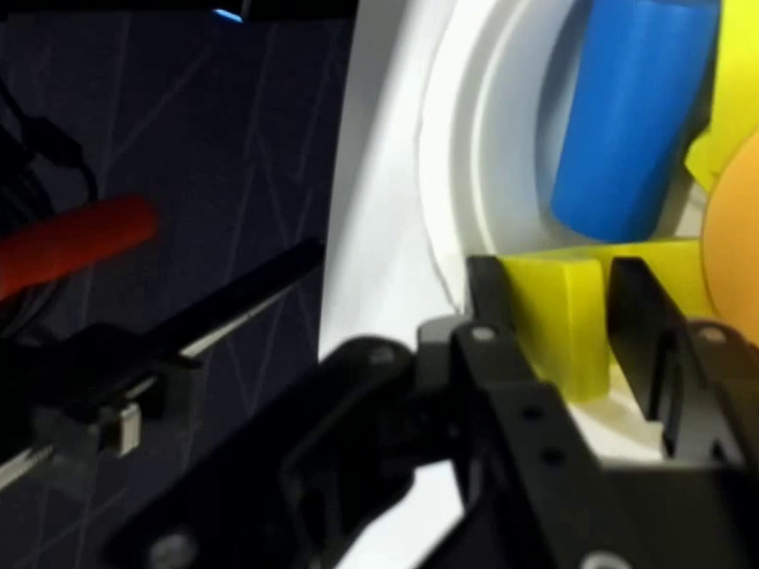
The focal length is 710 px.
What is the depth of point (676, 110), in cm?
17.6
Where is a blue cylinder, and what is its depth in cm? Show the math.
Location: (652, 23)
Edges: (573, 99), (684, 122)
Size in pixels = sqrt((684 - 573)^2 + (122 - 99)^2) = 113 px
Real size: about 2.8 cm
Distance = focal length * real size / size in pixels = 710 * 2.8 / 113 = 17.6 cm
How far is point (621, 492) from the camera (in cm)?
9.0
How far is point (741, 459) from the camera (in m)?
0.090
